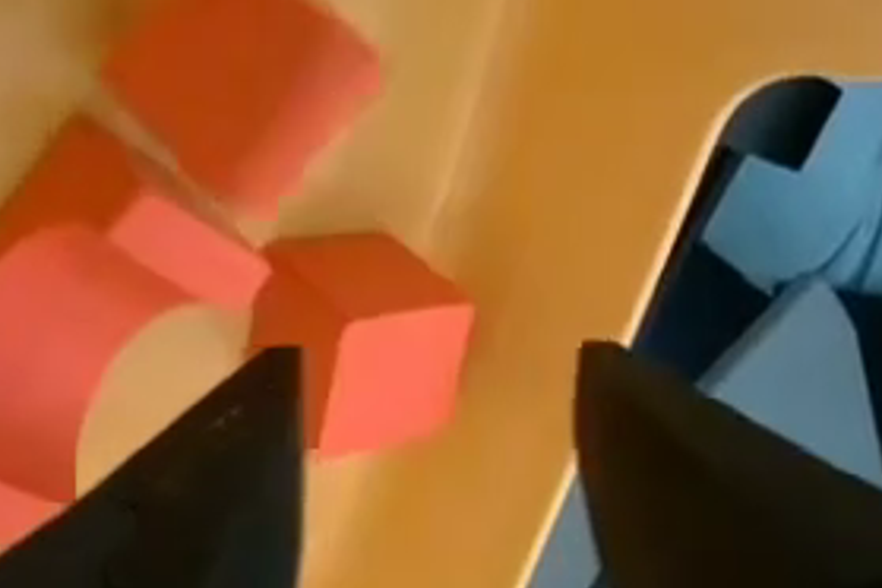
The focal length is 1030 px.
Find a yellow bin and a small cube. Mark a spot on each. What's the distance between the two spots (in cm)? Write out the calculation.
Yellow bin: pixel (646, 55), depth ≈ 18.5 cm
Small cube: pixel (368, 336), depth ≈ 18.4 cm
Difference across the image ≈ 7.1 cm
Depth difference = 18.5 - 18.4 = 0.1 cm
Total distance = √(difference across the image² + depth difference²) = √(7.1² + 0.1²) = 7.1 cm
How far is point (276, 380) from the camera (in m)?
0.09
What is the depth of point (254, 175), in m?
0.16
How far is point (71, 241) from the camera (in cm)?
15.8
